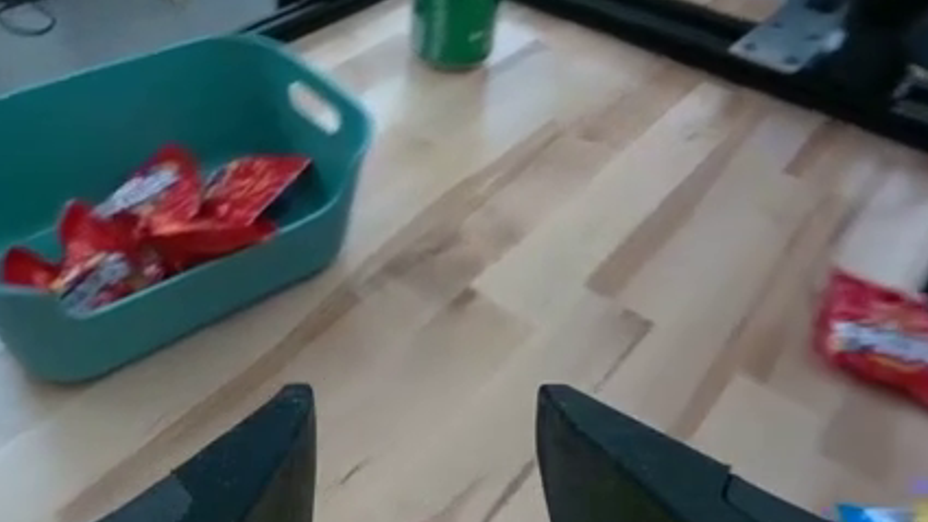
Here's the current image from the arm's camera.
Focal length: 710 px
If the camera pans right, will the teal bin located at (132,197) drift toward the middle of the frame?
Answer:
no
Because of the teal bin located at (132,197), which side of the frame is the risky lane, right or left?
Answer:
left
